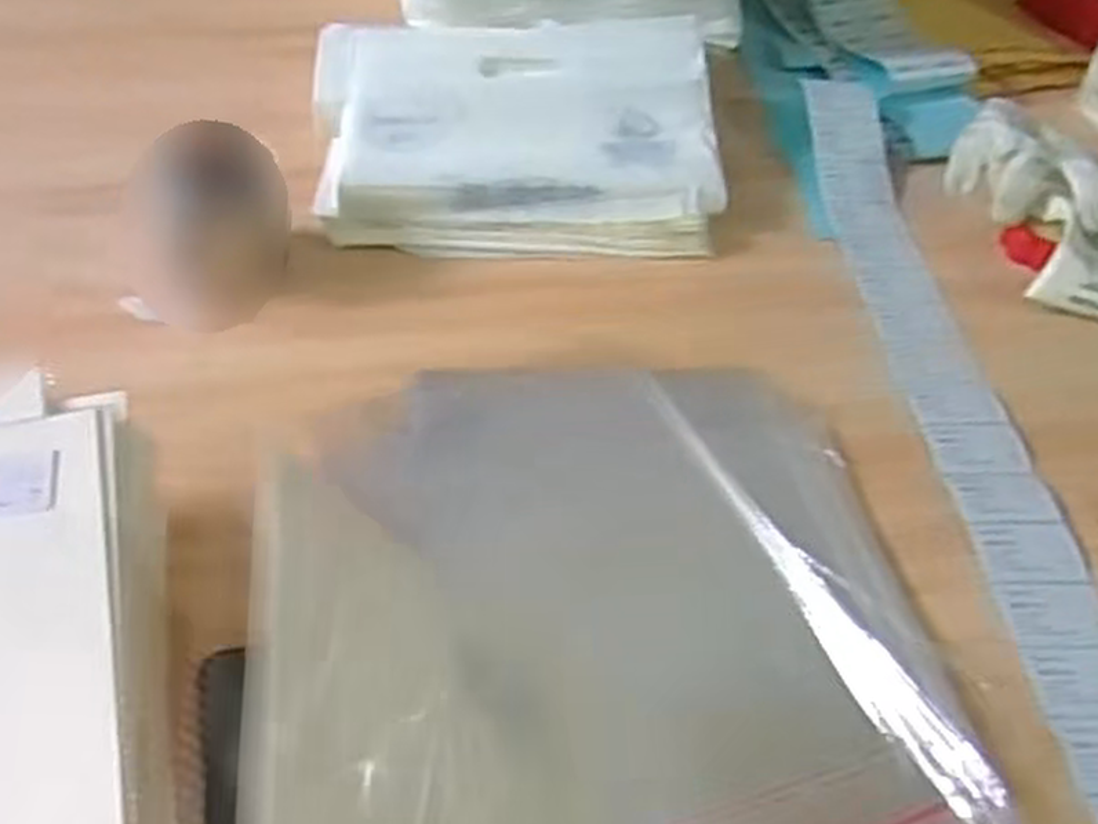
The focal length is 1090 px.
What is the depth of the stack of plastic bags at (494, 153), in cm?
90.1
